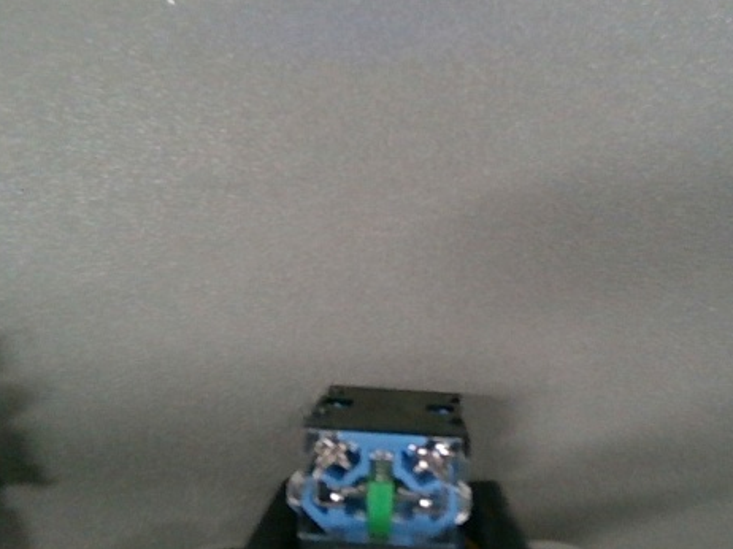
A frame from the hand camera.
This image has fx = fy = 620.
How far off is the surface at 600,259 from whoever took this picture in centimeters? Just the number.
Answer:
13.9
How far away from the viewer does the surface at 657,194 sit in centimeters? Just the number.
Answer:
13.6
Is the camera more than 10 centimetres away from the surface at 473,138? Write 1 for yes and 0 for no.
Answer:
1
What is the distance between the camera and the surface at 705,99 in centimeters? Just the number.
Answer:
13.2
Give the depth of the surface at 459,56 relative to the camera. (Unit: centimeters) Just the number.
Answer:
13.7
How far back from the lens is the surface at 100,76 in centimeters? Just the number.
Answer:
14.9
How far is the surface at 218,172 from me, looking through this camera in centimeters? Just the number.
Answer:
14.8
